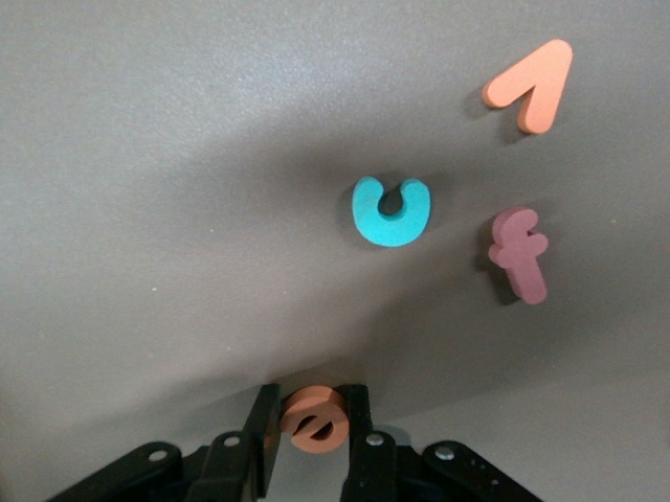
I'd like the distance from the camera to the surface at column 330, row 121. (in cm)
12.8 cm
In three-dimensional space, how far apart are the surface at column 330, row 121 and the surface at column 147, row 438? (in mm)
144 mm
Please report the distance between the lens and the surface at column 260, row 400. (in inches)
5.8 in
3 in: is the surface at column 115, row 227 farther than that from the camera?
Yes
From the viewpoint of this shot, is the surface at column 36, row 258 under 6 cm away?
No
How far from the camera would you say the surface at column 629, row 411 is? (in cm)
15.7 cm
